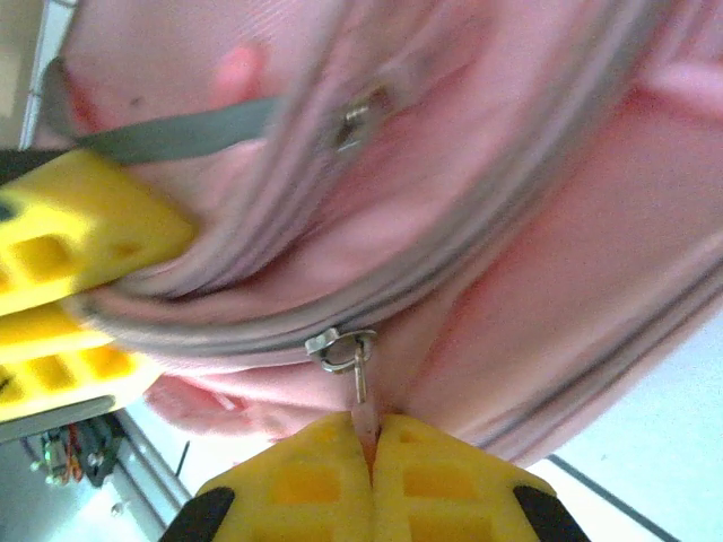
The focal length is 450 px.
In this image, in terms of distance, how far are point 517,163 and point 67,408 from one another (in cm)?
12.0

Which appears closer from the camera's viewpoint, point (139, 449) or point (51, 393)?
point (51, 393)

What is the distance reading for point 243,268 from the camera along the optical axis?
9.1 centimetres

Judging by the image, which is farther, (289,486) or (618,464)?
(618,464)

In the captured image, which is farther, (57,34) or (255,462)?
(57,34)

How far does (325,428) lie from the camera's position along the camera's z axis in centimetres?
8.3

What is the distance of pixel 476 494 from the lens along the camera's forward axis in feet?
0.208

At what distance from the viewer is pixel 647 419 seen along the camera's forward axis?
0.564ft

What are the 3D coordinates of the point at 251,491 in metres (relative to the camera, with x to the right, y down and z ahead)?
(-0.016, 0.031, 0.063)

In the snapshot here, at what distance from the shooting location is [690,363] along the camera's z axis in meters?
0.164

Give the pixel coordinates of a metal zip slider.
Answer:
(337,344)

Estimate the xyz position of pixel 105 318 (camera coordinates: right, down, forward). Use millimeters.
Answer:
(-57, 10, 98)

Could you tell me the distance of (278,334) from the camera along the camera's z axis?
8.5cm

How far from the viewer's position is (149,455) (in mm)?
368

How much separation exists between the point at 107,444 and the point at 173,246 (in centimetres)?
37.3

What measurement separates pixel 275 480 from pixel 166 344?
0.039 metres

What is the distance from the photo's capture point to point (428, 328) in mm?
100

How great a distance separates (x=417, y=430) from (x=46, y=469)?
532mm
